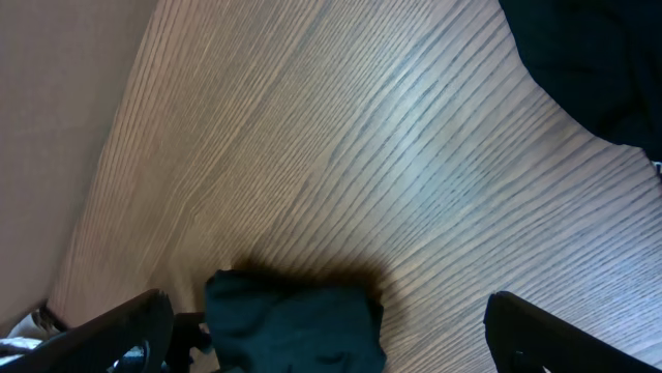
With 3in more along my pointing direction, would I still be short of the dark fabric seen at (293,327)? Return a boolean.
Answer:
true
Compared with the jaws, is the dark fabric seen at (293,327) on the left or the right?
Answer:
left
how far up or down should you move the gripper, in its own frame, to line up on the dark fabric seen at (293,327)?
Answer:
7.6in down
